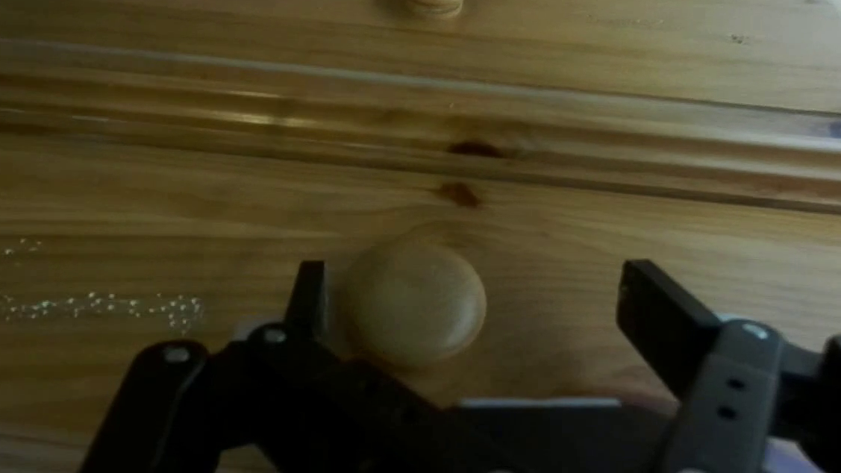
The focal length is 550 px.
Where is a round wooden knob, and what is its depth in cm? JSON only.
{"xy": [423, 302], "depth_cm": 16.8}
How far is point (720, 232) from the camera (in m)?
0.21
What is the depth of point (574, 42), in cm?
29.6
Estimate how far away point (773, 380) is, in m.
0.09
